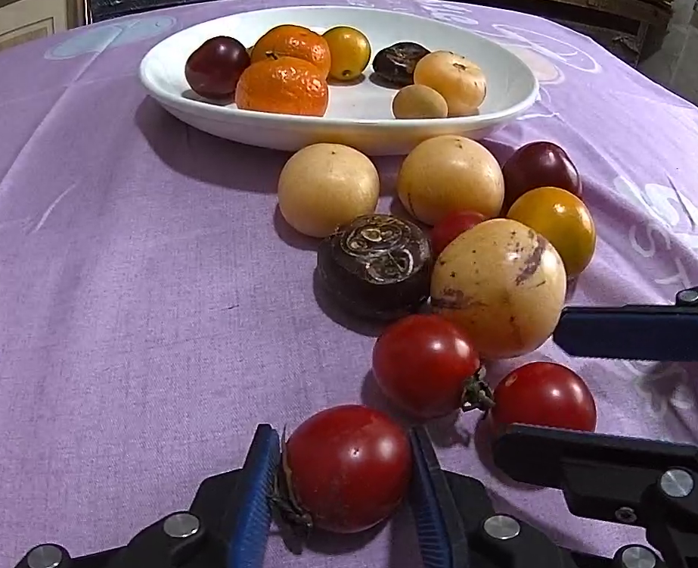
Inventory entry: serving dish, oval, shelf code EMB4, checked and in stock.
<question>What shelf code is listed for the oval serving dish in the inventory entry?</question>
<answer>The shelf code listed is EMB4.</answer>
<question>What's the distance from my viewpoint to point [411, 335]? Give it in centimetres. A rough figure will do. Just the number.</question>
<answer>13</answer>
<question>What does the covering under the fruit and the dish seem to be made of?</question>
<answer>It seems to be made of woven fabric.</answer>
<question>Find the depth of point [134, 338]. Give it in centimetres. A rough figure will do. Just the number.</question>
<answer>15</answer>
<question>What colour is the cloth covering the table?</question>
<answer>The cloth is light purple.</answer>
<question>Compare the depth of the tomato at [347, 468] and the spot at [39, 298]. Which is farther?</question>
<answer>spot at [39, 298]</answer>
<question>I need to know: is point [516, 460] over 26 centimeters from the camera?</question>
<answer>No.</answer>
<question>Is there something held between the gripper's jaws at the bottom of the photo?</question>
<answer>Yes, the gripper's jaws are holding something.</answer>
